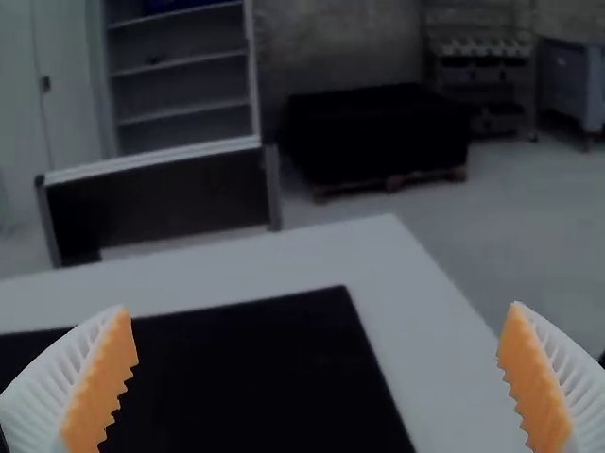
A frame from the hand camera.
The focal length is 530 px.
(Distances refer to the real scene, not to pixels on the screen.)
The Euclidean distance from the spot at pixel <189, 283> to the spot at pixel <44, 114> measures 9.2 feet.
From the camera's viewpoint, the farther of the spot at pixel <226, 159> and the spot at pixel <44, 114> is the spot at pixel <44, 114>.
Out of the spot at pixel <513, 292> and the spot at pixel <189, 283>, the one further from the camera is the spot at pixel <513, 292>.
